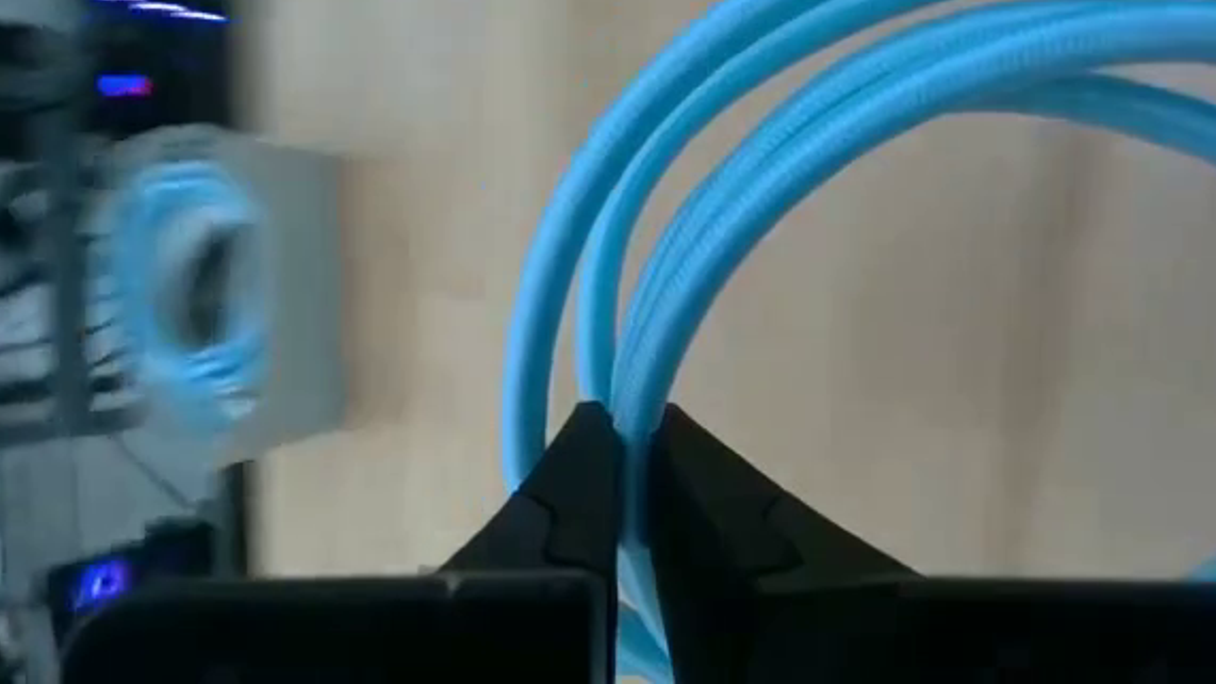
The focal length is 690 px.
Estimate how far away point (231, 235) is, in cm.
38.3
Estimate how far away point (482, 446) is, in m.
0.34
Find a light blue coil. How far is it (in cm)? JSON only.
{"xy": [201, 382], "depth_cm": 40.5}
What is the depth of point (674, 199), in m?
0.25
